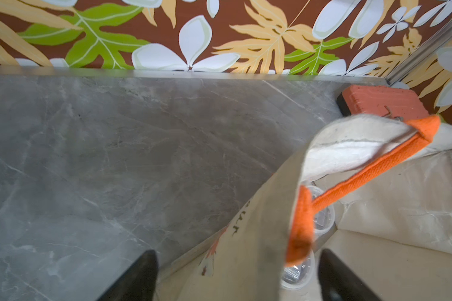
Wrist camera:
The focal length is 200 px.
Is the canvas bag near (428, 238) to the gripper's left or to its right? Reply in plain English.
My answer: right.
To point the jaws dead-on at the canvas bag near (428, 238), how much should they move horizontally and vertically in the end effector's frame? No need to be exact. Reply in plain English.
The gripper should go 9 inches right and 5 inches down.
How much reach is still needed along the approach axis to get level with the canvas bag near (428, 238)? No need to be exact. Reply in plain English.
Close to 4 inches.
